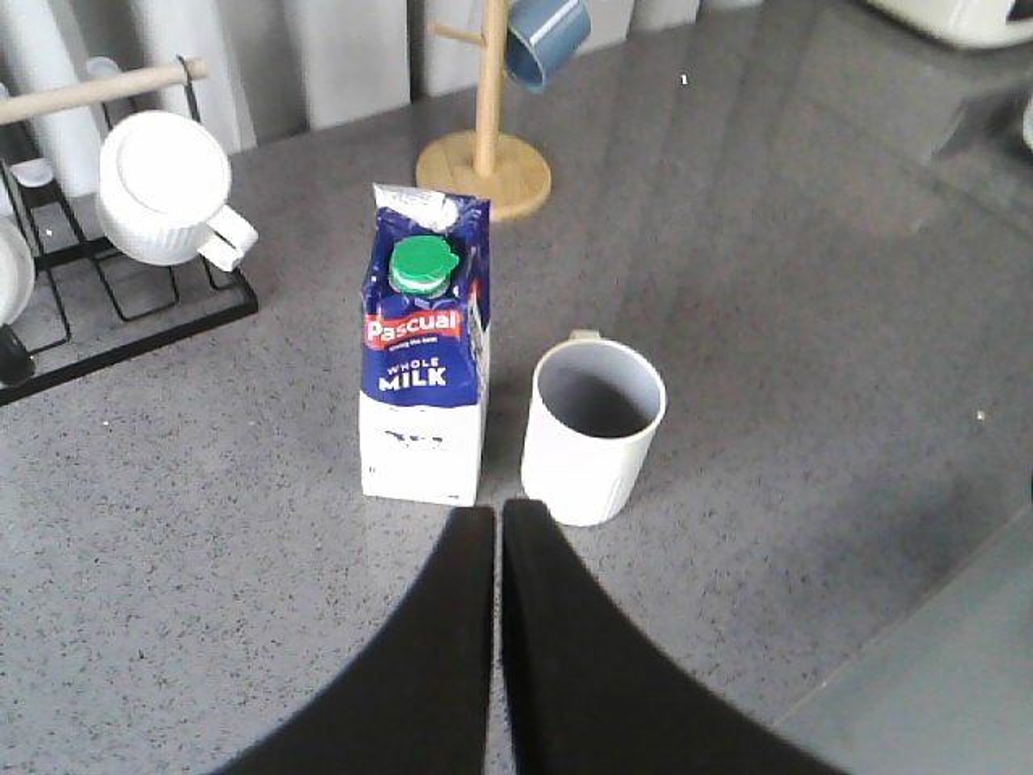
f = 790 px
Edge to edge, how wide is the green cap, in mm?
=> 33 mm
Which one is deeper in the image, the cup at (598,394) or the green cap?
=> the cup
